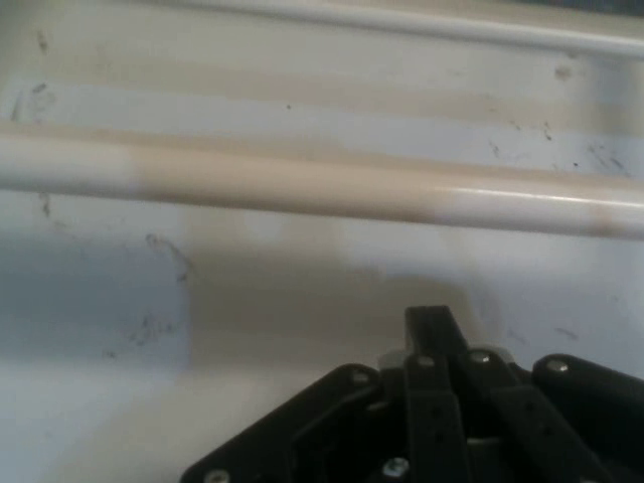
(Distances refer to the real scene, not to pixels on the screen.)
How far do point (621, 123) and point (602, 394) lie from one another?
0.880 feet

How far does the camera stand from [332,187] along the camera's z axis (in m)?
0.141

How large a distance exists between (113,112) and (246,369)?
154mm

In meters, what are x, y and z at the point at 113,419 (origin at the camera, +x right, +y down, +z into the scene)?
(-0.080, 0.069, 0.236)

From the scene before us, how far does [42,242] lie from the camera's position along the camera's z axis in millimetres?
271

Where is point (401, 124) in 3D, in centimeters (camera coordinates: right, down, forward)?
(4.3, -6.4, 33.2)

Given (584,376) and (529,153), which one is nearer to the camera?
(584,376)

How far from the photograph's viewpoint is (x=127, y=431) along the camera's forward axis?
234mm

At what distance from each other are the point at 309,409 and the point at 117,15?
29.9cm

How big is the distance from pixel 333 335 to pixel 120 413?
0.298 ft

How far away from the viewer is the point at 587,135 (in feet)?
1.122

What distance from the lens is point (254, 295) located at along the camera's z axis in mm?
269

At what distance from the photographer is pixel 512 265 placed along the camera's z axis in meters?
0.293

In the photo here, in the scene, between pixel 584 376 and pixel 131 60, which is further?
pixel 131 60

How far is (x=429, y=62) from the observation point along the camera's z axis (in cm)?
36.0

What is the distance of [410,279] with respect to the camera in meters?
0.283

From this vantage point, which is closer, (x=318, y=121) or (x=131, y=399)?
(x=131, y=399)

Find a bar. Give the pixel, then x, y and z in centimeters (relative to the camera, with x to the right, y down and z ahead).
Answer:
(323,185), at (0.0, -1.3, 14.1)
